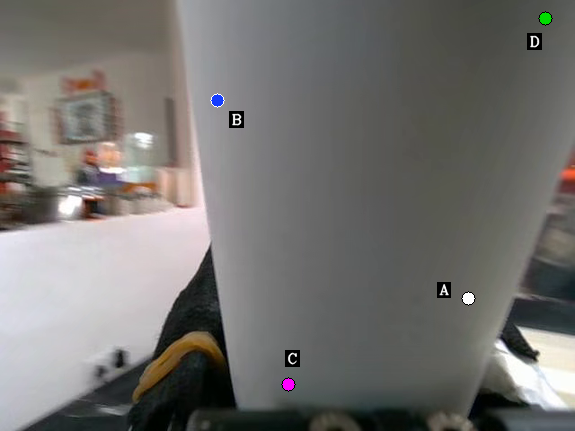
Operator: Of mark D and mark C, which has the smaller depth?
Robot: Mark D.
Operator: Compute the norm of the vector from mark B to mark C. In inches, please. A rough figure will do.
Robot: About 2 in.
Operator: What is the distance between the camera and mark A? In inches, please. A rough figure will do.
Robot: About 2 in.
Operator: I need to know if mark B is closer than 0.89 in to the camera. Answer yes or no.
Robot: No.
